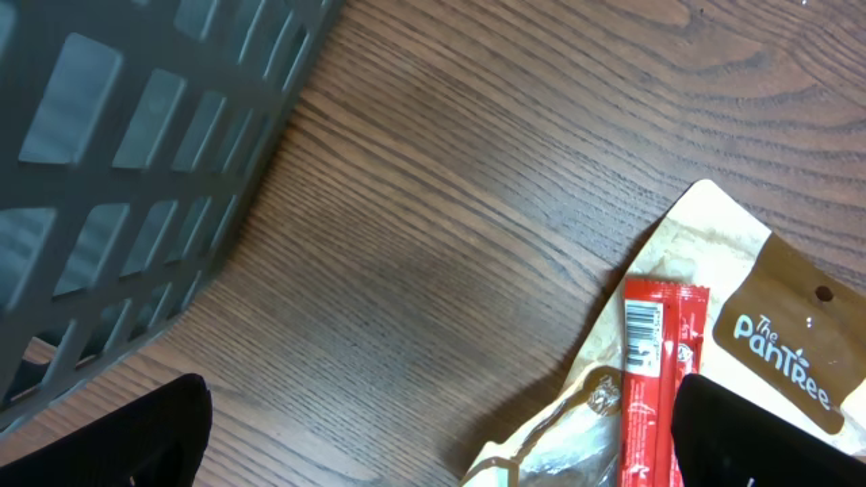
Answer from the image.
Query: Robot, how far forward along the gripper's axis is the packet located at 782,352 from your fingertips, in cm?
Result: About 8.5 cm.
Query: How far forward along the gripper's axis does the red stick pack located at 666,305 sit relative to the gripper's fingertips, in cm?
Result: About 9.1 cm.
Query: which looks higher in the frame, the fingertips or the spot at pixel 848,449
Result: The fingertips.
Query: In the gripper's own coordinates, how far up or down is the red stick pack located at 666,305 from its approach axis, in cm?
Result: Down: 3.7 cm.
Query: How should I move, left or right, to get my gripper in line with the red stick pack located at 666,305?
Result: Right.
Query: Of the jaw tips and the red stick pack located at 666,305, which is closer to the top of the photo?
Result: The red stick pack located at 666,305.
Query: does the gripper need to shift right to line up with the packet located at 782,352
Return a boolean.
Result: True
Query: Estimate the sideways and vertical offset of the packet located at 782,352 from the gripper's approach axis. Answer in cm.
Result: Right: 15.8 cm and down: 5.8 cm.
